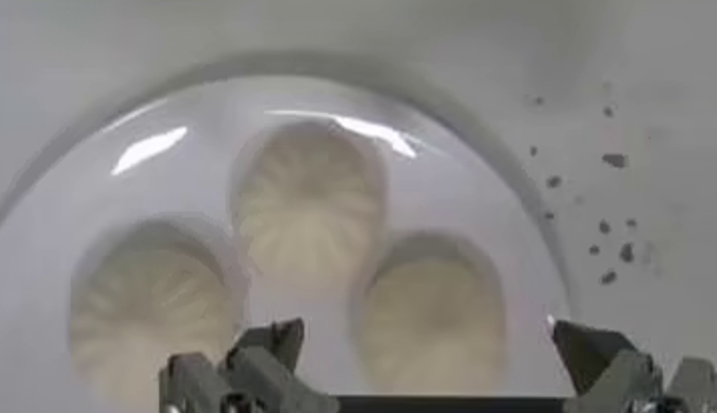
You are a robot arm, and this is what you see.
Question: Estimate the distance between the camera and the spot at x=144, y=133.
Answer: about 0.355 m

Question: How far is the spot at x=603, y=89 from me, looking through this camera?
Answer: about 0.396 m

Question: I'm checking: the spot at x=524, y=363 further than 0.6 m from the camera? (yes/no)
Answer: no

